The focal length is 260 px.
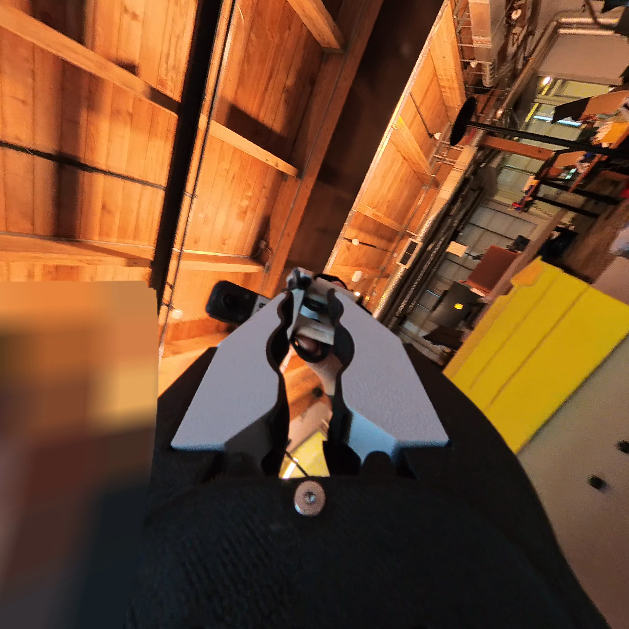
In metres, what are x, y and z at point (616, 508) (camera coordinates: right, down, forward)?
(0.179, 0.115, 0.157)

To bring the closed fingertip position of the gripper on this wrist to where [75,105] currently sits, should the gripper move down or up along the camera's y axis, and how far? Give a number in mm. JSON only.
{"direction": "up", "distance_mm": 1371}

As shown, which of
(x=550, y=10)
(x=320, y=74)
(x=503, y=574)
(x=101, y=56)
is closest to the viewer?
(x=503, y=574)

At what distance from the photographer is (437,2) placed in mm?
2224

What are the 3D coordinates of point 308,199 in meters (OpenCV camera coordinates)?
(-0.077, -1.385, 3.183)

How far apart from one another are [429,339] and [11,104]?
118.48 inches

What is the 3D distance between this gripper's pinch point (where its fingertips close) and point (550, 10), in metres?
8.20

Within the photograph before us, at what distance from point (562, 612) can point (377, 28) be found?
148.49 inches

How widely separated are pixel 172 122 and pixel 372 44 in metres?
2.06

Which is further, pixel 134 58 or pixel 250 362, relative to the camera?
pixel 134 58

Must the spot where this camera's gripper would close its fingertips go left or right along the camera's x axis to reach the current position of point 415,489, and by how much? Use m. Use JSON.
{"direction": "right", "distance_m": 0.021}

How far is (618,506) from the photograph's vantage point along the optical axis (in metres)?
0.16

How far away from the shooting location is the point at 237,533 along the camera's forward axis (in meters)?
0.05

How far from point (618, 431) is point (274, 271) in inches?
138.72

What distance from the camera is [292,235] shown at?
3.36 meters

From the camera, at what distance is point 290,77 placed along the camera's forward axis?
8.926 feet

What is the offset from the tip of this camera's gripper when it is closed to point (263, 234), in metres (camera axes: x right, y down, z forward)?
(-0.690, -1.082, 3.455)

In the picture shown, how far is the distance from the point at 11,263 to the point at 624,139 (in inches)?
197.07

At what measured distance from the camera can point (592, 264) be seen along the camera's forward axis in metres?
3.33

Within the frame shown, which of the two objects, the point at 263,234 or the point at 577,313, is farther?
the point at 263,234

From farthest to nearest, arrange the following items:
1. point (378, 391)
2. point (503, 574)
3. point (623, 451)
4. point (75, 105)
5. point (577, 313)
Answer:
point (75, 105) → point (577, 313) → point (623, 451) → point (378, 391) → point (503, 574)

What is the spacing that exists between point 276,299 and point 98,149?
2.70 metres

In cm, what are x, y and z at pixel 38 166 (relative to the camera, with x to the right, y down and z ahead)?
(-185.5, -99.0, 177.1)

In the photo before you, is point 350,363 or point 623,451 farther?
point 623,451

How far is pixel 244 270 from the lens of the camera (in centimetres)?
326.5

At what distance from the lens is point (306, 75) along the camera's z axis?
2829mm

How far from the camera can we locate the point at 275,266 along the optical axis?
354.9 centimetres
